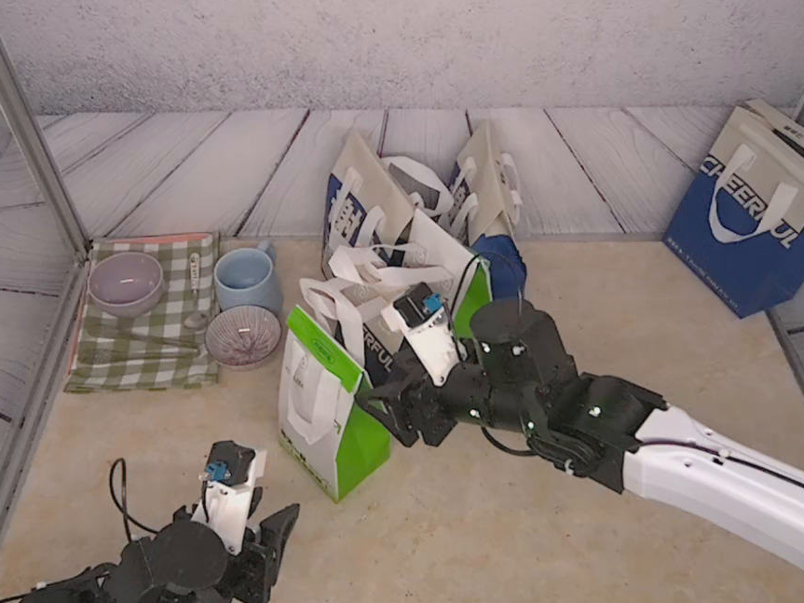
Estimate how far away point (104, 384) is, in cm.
102.2
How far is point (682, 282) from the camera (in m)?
1.175
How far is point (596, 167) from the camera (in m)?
1.168
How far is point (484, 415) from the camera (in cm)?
63.9
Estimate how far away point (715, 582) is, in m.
0.855
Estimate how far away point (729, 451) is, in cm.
51.1
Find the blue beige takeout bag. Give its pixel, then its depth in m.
(769, 190), 0.996 m
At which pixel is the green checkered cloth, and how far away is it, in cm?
(167, 344), 109.0 cm
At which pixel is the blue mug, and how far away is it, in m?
(244, 275), 1.124 m
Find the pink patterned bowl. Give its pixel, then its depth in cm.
(246, 335), 108.5 cm
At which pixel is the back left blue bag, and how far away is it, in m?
(364, 204), 1.020 m
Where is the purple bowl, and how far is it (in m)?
(126, 285), 1.130 m
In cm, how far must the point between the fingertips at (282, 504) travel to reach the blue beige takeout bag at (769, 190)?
79.6
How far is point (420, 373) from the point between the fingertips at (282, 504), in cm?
20.0
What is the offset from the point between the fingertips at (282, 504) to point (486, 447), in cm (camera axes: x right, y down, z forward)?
20.3, -6.1, -1.7
